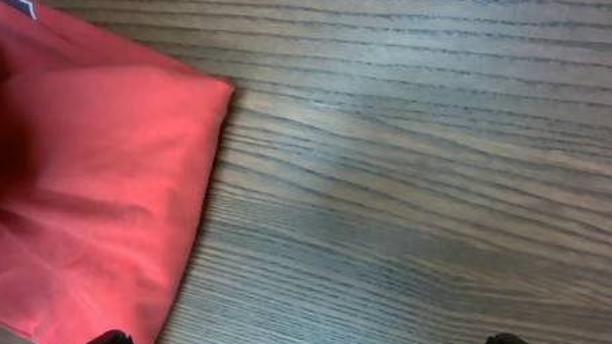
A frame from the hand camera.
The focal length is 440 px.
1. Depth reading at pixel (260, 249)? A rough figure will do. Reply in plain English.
That's 245 millimeters.
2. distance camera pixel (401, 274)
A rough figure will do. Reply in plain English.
Looks like 233 millimeters.
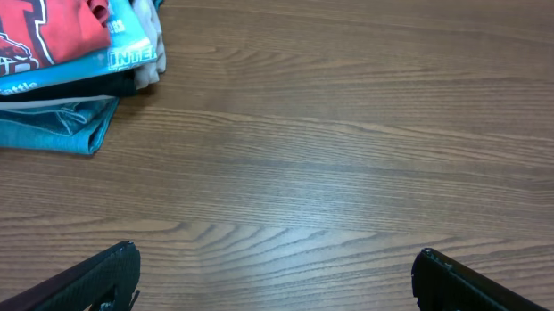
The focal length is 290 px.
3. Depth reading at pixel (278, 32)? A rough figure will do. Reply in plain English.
That's 497 millimeters.
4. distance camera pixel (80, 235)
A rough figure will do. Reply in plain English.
Looks like 342 millimeters.
